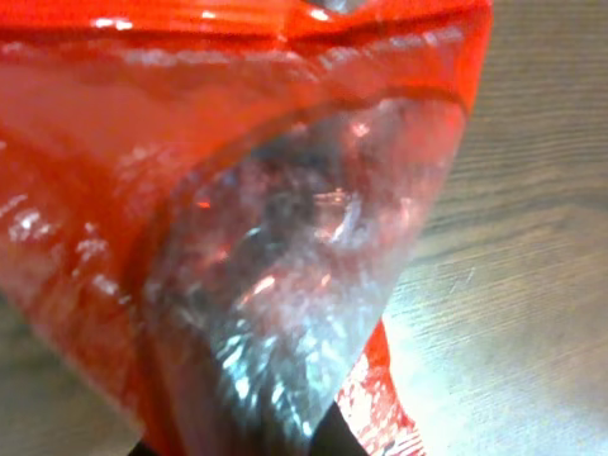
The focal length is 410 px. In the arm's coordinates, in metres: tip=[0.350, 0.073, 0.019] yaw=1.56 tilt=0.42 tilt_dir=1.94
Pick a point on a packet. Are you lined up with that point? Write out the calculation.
Packet: at (172, 157)
Spot straight below the gripper: (211, 324)
Gap right in the image ≈ -0.009 m
Gap up in the image ≈ 0.047 m
Image right, in the arm's axes = (cos(yaw), sin(yaw)) = (cos(1.56), sin(1.56)) = (0.011, 1.000)
Image up, in the arm's axes = (-sin(yaw), cos(yaw)) = (-1.000, 0.011)
Move = gap right * image right + gap up * image up = -0.009 * (0.011, 1.000) + 0.047 * (-1.000, 0.011) = (-0.047, -0.008) m
Goal = tip + move = (0.350, 0.073) + (-0.047, -0.008) = (0.303, 0.065) m
Distance to move = sqrt((-0.047)^2 + (-0.008)^2) = 0.048 m
Lined up (within 0.02 m)? 0.048 >= 0.02, so no
